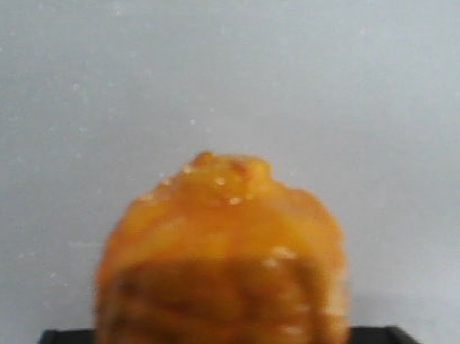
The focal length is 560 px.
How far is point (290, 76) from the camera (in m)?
0.11
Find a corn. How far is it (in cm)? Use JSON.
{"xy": [221, 301], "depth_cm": 8.3}
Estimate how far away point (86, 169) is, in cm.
11.5
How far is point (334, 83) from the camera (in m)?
0.11
